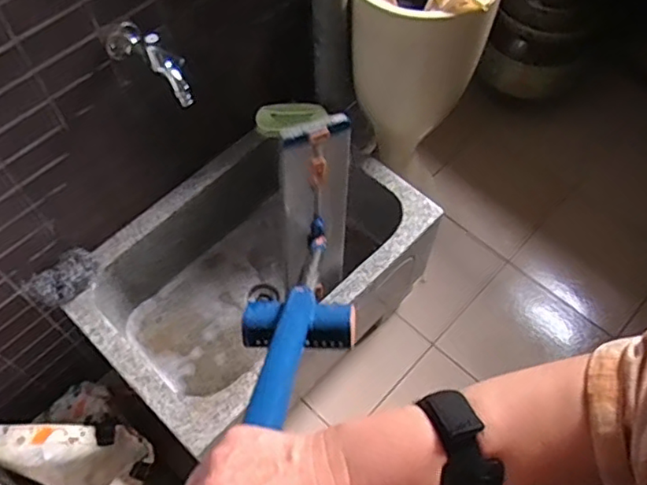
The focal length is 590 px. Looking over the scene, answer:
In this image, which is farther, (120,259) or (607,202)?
(607,202)

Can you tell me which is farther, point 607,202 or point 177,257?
point 607,202

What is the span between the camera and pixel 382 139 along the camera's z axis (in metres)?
1.313

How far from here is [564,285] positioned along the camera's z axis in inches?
58.60

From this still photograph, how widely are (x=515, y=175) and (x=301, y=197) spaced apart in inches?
35.73

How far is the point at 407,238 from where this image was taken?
105.6 cm

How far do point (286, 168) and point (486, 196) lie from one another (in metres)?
0.927

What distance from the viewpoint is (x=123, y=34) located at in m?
0.808

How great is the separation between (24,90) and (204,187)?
16.27 inches

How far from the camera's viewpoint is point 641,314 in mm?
1508

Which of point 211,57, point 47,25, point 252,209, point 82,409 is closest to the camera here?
point 47,25

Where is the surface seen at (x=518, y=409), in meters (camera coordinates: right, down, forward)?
(0.111, 0.095, 0.336)

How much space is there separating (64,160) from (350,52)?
0.519 meters

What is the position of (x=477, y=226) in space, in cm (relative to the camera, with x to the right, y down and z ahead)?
(39.4, -4.1, 151.6)

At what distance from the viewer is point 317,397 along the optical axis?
4.266 ft

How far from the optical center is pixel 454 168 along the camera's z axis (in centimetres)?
159.5

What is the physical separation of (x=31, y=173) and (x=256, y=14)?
0.450 metres

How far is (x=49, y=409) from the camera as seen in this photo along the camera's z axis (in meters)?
1.155

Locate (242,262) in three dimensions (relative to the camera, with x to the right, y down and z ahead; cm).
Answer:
(-16.8, 4.2, 123.0)

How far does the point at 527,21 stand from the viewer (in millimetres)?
1436

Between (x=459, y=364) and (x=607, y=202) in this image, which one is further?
(x=607, y=202)

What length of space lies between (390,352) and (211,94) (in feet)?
2.280

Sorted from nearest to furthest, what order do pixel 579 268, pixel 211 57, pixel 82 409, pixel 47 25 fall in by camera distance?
pixel 47 25 < pixel 211 57 < pixel 82 409 < pixel 579 268
